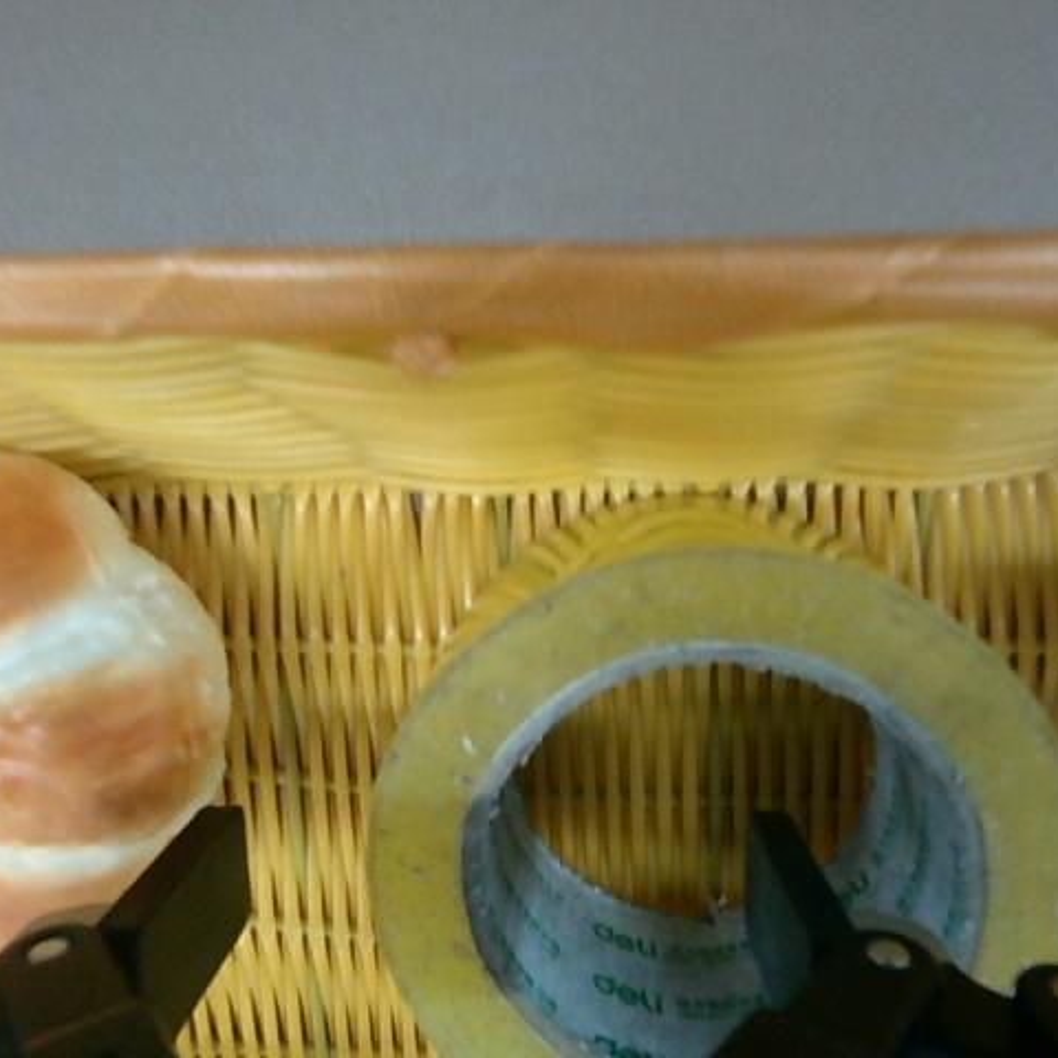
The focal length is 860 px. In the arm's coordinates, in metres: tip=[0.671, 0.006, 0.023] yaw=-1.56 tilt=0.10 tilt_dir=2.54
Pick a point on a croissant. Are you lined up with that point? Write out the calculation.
Croissant: at (25, 664)
Going straight down, the gripper lands at: (495, 861)
Error right in the picture ≈ -0.069 m
Error up in the picture ≈ 0.049 m
Picture right, in the arm's axes = (cos(yaw), sin(yaw)) = (cos(-1.56), sin(-1.56)) = (0.011, -1.000)
Picture up, in the arm's axes = (-sin(yaw), cos(yaw)) = (1.000, 0.011)
Move = error right * picture right + error up * picture up = -0.069 * (0.011, -1.000) + 0.049 * (1.000, 0.011) = (0.048, 0.070) m
New position = tip + move = (0.671, 0.006) + (0.048, 0.070) = (0.719, 0.076) m
Length of the move = sqrt(0.048^2 + 0.070^2) = 0.085 m
Lined up (within 0.02 m)? 0.085 >= 0.02, so no
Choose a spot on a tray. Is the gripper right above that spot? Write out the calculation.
Tray: at (543, 289)
Going straight down, the gripper lands at: (495, 861)
Error right in the picture ≈ 0.014 m
Error up in the picture ≈ 0.102 m
Picture right, in the arm's axes = (cos(yaw), sin(yaw)) = (cos(-1.56), sin(-1.56)) = (0.011, -1.000)
Picture up, in the arm's axes = (-sin(yaw), cos(yaw)) = (1.000, 0.011)
Move = error right * picture right + error up * picture up = 0.014 * (0.011, -1.000) + 0.102 * (1.000, 0.011) = (0.102, -0.013) m
New position = tip + move = (0.671, 0.006) + (0.102, -0.013) = (0.773, -0.007) m
Length of the move = sqrt(0.102^2 + (-0.013)^2) = 0.103 m
Lined up (within 0.02 m)? 0.103 >= 0.02, so no
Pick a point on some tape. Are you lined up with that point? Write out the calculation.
Tape: at (719, 607)
Going straight down, the gripper lands at: (495, 861)
Error right in the picture ≈ 0.038 m
Error up in the picture ≈ 0.059 m
Picture right, in the arm's axes = (cos(yaw), sin(yaw)) = (cos(-1.56), sin(-1.56)) = (0.011, -1.000)
Picture up, in the arm's axes = (-sin(yaw), cos(yaw)) = (1.000, 0.011)
Move = error right * picture right + error up * picture up = 0.038 * (0.011, -1.000) + 0.059 * (1.000, 0.011) = (0.059, -0.037) m
New position = tip + move = (0.671, 0.006) + (0.059, -0.037) = (0.730, -0.031) m
Length of the move = sqrt(0.059^2 + (-0.037)^2) = 0.070 m
Lined up (within 0.02 m)? 0.070 >= 0.02, so no
